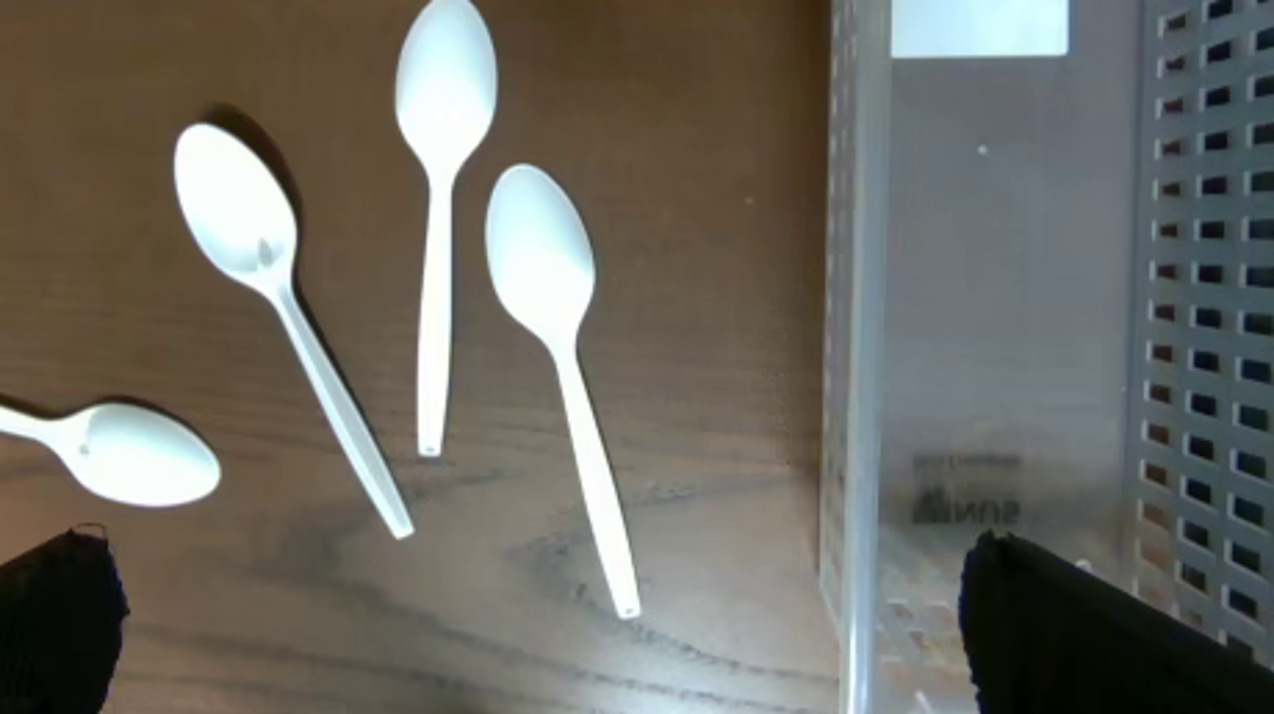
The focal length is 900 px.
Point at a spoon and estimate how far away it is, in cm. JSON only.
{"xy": [538, 247], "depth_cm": 32.5}
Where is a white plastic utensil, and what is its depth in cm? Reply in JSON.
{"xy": [447, 81], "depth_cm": 32.3}
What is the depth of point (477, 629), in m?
0.334
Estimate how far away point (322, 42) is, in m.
0.333
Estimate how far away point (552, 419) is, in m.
0.329
